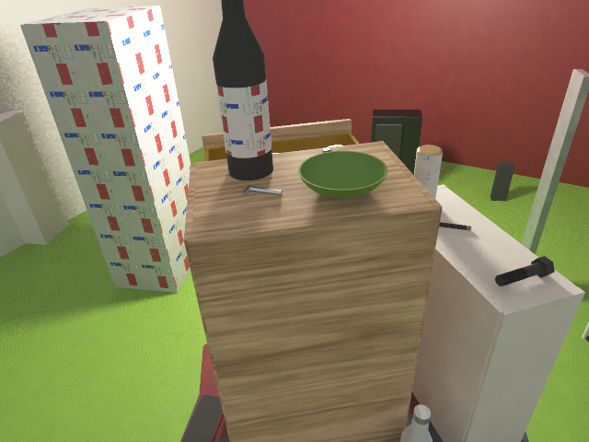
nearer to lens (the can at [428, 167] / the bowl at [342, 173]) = bowl
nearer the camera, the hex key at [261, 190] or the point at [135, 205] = hex key at [261, 190]
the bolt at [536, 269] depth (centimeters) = 74
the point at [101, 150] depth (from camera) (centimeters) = 206
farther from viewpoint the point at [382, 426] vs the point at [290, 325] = point at [382, 426]
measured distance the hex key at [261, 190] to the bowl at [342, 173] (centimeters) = 14
